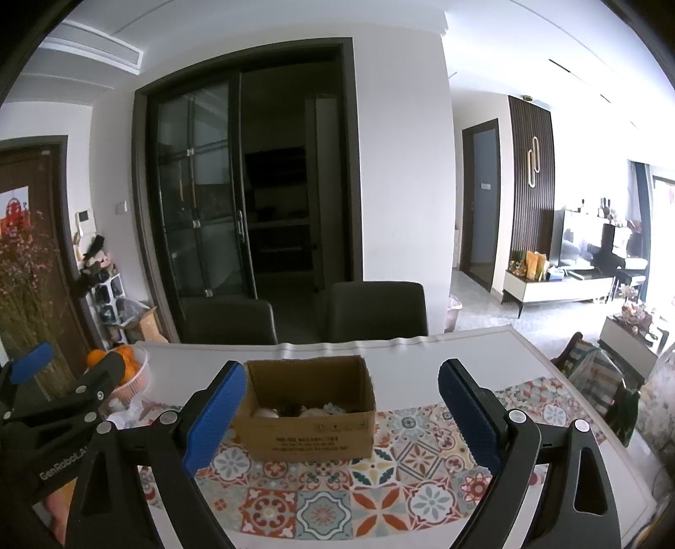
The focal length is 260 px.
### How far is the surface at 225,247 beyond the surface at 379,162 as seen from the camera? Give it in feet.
0.9 feet.

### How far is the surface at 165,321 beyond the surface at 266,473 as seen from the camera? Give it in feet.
4.3 feet.

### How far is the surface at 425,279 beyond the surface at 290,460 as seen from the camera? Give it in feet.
4.1 feet.

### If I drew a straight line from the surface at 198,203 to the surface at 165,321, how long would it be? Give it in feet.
3.1 feet.

